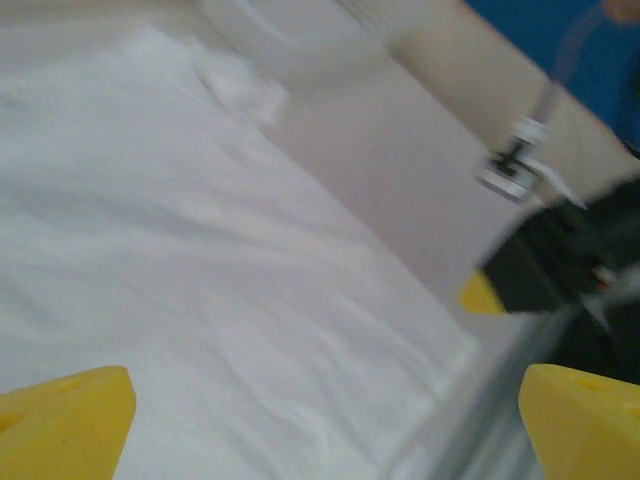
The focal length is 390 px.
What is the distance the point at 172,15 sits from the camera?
590mm

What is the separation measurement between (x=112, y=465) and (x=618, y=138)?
0.769 m

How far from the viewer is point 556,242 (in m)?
0.248

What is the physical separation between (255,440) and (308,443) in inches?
1.90

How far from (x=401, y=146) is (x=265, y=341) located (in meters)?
0.384

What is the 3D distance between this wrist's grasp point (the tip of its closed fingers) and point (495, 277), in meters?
0.205

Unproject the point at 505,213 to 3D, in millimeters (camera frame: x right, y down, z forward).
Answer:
(293, -41, 621)

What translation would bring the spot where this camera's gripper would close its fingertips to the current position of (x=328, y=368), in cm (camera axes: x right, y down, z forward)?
(0.6, 9.4, 29.9)

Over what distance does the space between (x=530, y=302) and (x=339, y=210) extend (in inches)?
11.28

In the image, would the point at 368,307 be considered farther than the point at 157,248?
Yes

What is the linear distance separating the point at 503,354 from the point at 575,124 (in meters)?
0.424

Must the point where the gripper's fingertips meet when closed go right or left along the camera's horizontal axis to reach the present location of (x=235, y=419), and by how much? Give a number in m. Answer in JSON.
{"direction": "left", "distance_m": 0.075}

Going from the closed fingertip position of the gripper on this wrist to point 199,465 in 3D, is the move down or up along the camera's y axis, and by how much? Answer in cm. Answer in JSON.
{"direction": "down", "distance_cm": 14.7}

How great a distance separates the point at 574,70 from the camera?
616mm

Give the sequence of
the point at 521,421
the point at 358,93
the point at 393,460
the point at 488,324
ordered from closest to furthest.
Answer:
1. the point at 393,460
2. the point at 521,421
3. the point at 488,324
4. the point at 358,93

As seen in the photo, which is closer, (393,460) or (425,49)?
(393,460)

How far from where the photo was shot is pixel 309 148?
54.5 centimetres

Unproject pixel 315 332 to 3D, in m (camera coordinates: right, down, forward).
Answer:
(-0.005, 0.096, 0.407)

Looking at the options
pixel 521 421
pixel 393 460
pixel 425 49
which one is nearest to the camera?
pixel 393 460

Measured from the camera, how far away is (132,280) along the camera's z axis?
37.1cm

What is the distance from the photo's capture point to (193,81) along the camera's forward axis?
1.757 feet

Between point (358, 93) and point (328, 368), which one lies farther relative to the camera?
point (358, 93)

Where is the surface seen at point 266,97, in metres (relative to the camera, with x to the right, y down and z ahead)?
(-0.078, -0.206, 0.569)

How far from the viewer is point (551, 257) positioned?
247 mm

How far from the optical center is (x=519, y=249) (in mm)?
252

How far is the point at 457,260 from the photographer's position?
53.1 centimetres

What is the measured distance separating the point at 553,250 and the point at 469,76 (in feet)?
1.936
